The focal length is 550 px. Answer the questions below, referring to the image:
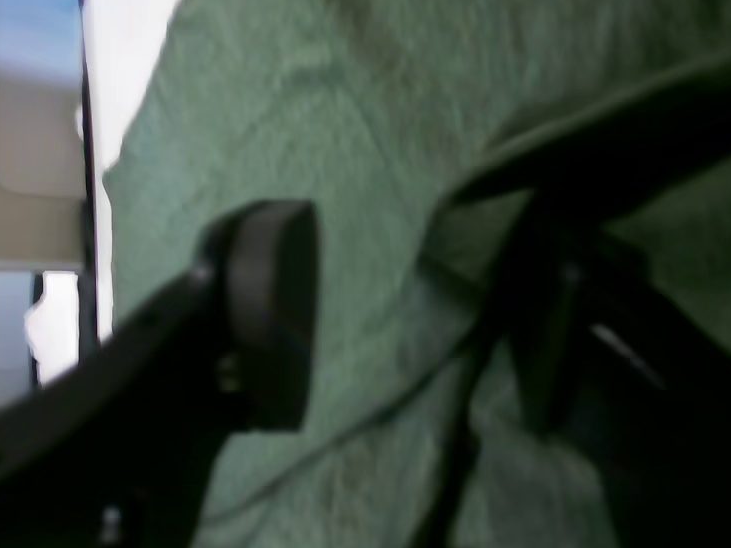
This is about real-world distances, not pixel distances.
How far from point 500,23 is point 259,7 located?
0.17m

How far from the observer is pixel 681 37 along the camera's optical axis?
109mm

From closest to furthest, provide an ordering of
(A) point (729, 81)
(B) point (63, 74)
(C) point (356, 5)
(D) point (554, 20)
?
(A) point (729, 81) → (D) point (554, 20) → (C) point (356, 5) → (B) point (63, 74)

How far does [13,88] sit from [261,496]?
742mm

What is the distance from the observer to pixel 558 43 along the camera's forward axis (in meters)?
0.13

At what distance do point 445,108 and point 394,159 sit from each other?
24mm

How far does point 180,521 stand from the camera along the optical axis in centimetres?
8.1

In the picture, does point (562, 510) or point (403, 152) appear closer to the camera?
point (562, 510)

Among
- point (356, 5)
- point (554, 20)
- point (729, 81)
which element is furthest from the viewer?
point (356, 5)

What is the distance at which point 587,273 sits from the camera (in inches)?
3.21

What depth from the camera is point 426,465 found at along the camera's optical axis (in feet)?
0.50

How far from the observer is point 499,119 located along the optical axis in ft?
0.49

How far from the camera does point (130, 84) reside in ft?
1.77

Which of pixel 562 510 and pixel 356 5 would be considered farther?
pixel 356 5

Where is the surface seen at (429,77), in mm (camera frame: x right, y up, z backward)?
(21, 62, -171)

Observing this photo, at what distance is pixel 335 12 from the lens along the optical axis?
0.20 meters

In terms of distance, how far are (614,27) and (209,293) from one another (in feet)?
0.35

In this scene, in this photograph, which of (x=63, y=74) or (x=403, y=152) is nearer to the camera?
(x=403, y=152)

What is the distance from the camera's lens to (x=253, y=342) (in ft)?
0.30

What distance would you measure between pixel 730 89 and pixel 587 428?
6.8cm

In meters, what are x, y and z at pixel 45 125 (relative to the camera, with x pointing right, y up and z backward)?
(-0.405, 0.191, -0.756)

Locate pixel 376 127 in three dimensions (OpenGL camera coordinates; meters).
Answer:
(0.004, 0.050, -0.186)

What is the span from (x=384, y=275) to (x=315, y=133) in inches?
3.05
